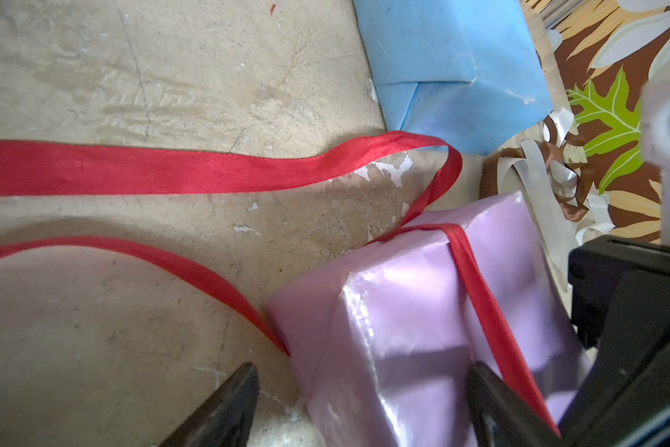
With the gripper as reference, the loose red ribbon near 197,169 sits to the left.
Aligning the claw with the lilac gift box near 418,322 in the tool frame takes 1.8 cm to the right and 2.1 cm up.
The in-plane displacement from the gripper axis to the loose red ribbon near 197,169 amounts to 8.1 cm to the left and 5.6 cm up.
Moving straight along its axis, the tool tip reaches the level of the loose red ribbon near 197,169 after 6.2 cm.
